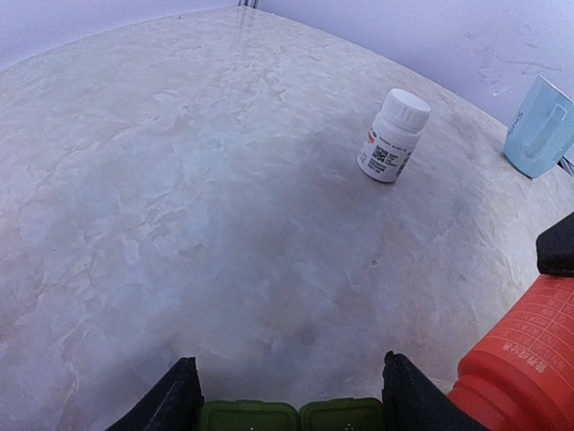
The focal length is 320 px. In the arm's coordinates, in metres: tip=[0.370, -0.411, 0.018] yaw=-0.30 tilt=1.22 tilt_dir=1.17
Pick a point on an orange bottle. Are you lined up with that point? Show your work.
Orange bottle: at (515, 385)
Spot straight below the gripper: (279, 384)
Error right in the picture ~ 0.045 m
Error up in the picture ~ -0.021 m
Picture right, in the arm's axes = (cos(yaw), sin(yaw)) = (cos(-0.30), sin(-0.30)) = (0.955, -0.296)
Picture up, in the arm's axes = (-sin(yaw), cos(yaw)) = (0.296, 0.955)
Move = error right * picture right + error up * picture up = 0.045 * (0.955, -0.296) + (-0.021) * (0.296, 0.955) = (0.037, -0.033) m
New position = tip + move = (0.370, -0.411) + (0.037, -0.033) = (0.407, -0.444) m
Length of the move = sqrt(0.037**2 + (-0.033)**2) = 0.050 m
Lined up (within 0.02 m)? 0.050 >= 0.02, so no
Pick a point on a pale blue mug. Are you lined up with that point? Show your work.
Pale blue mug: at (541, 130)
Spot straight below the gripper: (279, 384)
Error right in the picture ~ 0.275 m
Error up in the picture ~ 0.214 m
Picture right, in the arm's axes = (cos(yaw), sin(yaw)) = (cos(-0.30), sin(-0.30)) = (0.955, -0.296)
Picture up, in the arm's axes = (-sin(yaw), cos(yaw)) = (0.296, 0.955)
Move = error right * picture right + error up * picture up = 0.275 * (0.955, -0.296) + 0.214 * (0.296, 0.955) = (0.326, 0.123) m
New position = tip + move = (0.370, -0.411) + (0.326, 0.123) = (0.696, -0.288) m
Length of the move = sqrt(0.326**2 + 0.123**2) = 0.348 m
Lined up (within 0.02 m)? 0.348 >= 0.02, so no
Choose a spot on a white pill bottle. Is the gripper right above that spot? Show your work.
White pill bottle: at (393, 136)
Spot straight below the gripper: (279, 384)
Error right in the picture ~ 0.064 m
Error up in the picture ~ 0.136 m
Picture right, in the arm's axes = (cos(yaw), sin(yaw)) = (cos(-0.30), sin(-0.30)) = (0.955, -0.296)
Picture up, in the arm's axes = (-sin(yaw), cos(yaw)) = (0.296, 0.955)
Move = error right * picture right + error up * picture up = 0.064 * (0.955, -0.296) + 0.136 * (0.296, 0.955) = (0.101, 0.111) m
New position = tip + move = (0.370, -0.411) + (0.101, 0.111) = (0.471, -0.300) m
Length of the move = sqrt(0.101**2 + 0.111**2) = 0.150 m
Lined up (within 0.02 m)? 0.150 >= 0.02, so no
